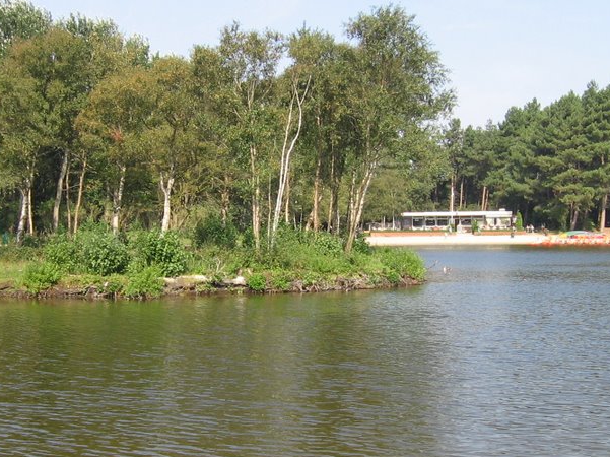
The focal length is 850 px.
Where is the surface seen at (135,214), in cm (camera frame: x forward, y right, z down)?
(5428, -1094, -88)

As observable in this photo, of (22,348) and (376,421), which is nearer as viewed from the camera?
(376,421)

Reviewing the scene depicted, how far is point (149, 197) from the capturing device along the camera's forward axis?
48550 millimetres

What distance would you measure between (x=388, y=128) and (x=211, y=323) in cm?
1861

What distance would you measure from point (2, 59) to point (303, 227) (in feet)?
59.7

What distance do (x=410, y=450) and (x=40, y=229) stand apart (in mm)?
45313

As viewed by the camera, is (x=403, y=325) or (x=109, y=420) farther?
(x=403, y=325)

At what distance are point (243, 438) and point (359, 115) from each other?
31.2 m

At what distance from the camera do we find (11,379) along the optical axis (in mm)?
17256

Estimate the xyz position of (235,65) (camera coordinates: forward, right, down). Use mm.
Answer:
(39013, -3175, -7458)

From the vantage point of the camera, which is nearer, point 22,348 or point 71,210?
point 22,348

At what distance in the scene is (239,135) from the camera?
38492mm

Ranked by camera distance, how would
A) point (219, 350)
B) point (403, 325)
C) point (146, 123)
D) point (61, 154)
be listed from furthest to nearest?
point (61, 154)
point (146, 123)
point (403, 325)
point (219, 350)

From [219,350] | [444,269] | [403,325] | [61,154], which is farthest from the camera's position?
[444,269]

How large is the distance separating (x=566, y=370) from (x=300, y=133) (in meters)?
28.1

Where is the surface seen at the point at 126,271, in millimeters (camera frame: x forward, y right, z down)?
(34375, -7323, 1768)

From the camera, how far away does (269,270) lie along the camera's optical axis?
1478 inches

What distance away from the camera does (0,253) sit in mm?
38838

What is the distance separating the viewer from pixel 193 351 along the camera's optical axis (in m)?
20.7

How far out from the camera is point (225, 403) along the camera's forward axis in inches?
596

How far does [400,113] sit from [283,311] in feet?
54.4

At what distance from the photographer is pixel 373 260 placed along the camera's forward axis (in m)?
41.9

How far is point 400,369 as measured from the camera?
18718 mm
